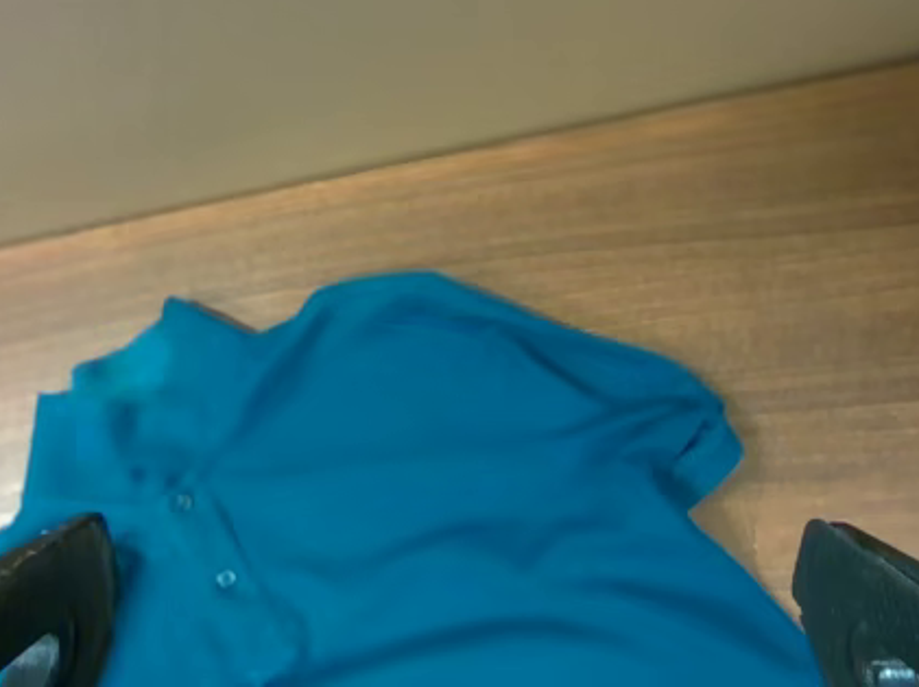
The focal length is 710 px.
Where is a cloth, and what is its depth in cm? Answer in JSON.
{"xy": [394, 478], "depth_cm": 44.8}
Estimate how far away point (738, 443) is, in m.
0.408
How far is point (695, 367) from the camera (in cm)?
45.2
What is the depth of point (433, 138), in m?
0.546
